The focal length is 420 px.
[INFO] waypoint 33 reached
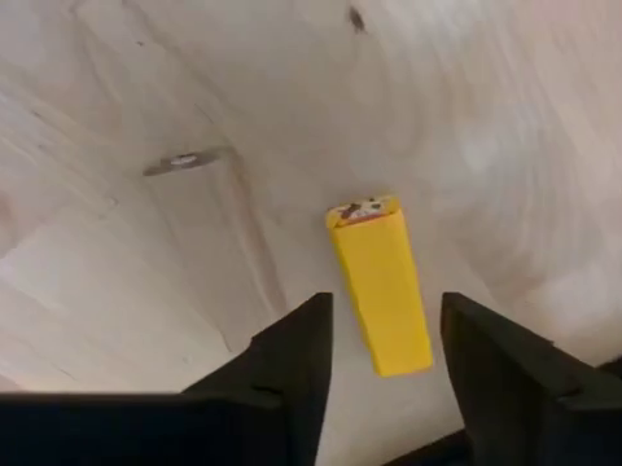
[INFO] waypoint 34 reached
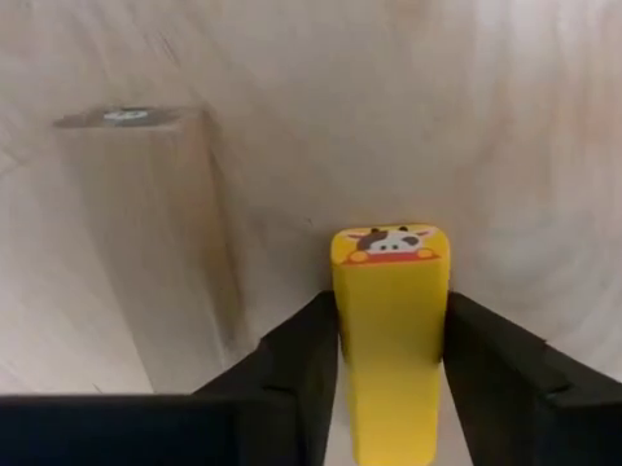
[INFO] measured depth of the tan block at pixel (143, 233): 0.101 m
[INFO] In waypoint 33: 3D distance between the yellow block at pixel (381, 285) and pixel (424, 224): 0.028 m
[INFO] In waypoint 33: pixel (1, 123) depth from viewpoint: 0.131 m
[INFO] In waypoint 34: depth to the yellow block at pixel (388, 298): 0.086 m
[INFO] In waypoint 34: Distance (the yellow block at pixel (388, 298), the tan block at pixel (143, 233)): 0.058 m
